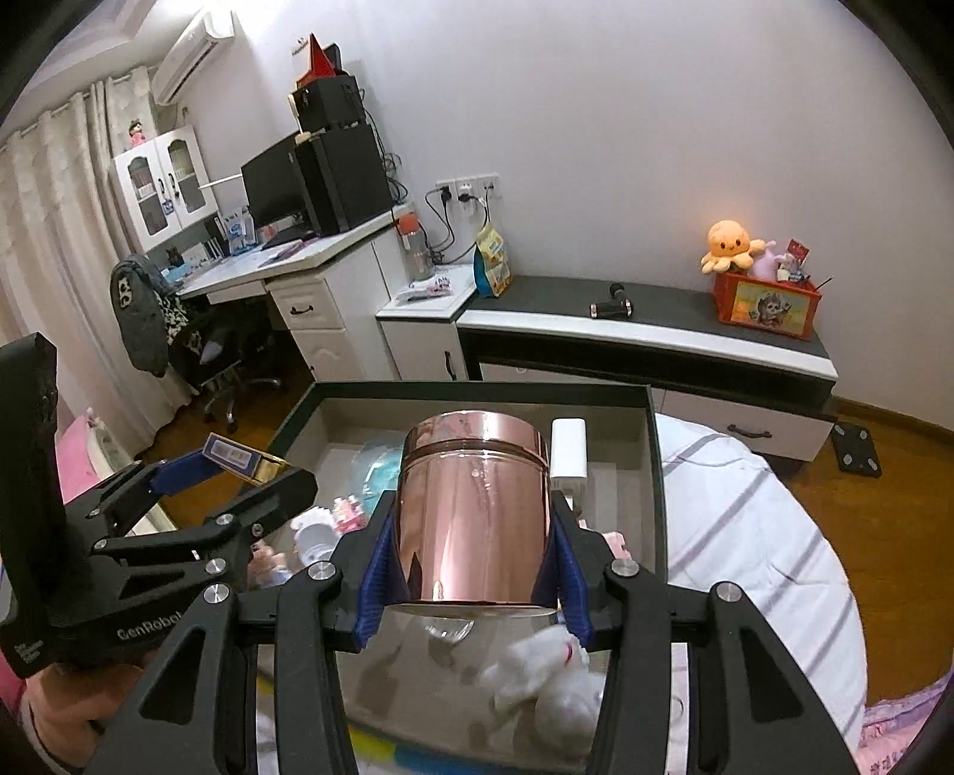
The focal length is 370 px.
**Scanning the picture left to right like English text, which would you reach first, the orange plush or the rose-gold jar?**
the rose-gold jar

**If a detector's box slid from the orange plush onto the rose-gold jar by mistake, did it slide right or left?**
left

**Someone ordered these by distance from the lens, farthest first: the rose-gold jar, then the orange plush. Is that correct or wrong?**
wrong

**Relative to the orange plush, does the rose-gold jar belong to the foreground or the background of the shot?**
the foreground

